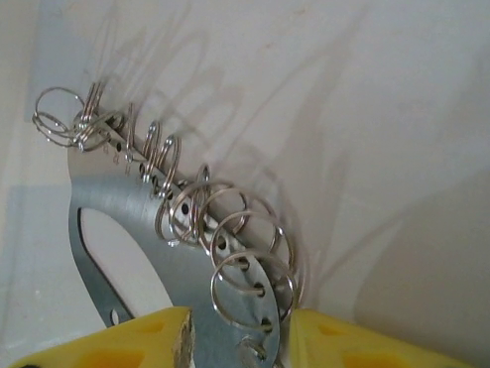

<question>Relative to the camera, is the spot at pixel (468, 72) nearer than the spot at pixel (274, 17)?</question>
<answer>yes</answer>
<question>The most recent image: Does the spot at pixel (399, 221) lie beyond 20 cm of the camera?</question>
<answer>no</answer>
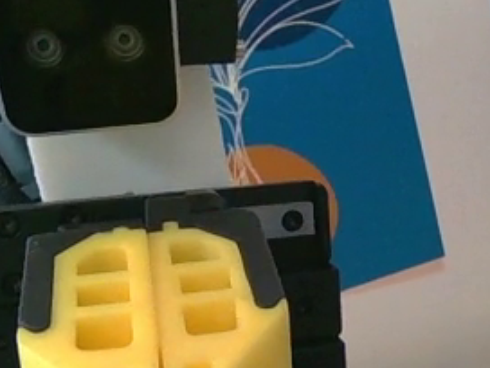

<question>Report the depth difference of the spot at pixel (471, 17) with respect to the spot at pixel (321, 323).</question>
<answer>Around 56.6 cm, I think.</answer>
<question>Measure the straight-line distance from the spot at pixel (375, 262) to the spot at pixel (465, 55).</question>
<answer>24.3 cm</answer>
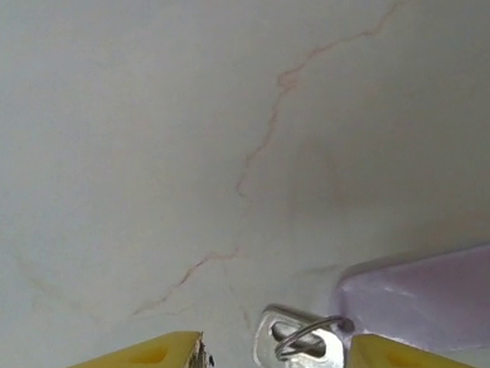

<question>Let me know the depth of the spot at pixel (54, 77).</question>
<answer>That's 13.2 cm.</answer>
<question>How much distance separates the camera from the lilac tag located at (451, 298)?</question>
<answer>10.3 cm from the camera.</answer>
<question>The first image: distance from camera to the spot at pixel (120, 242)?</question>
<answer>16.5 cm.</answer>
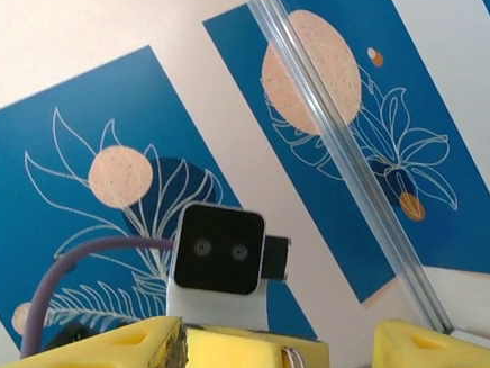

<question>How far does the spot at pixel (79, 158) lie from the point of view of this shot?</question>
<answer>Its depth is about 73.6 cm.</answer>
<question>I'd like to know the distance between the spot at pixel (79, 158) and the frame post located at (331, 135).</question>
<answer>Close to 45.5 cm.</answer>
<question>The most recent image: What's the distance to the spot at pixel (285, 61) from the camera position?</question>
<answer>The camera is 85.1 cm from the spot at pixel (285, 61).</answer>
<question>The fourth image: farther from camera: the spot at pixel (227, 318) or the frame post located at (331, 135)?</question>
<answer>It's the frame post located at (331, 135).</answer>
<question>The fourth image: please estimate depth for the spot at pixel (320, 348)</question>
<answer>That's 14.5 cm.</answer>
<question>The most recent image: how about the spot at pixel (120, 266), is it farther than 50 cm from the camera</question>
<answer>yes</answer>
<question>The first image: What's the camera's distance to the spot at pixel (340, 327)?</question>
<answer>Estimated at 7.9 cm.</answer>
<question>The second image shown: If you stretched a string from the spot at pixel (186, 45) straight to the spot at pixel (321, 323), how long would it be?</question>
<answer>The distance is about 8.0 cm.</answer>
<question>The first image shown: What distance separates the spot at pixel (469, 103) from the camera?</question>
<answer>Looks like 7.4 cm.</answer>
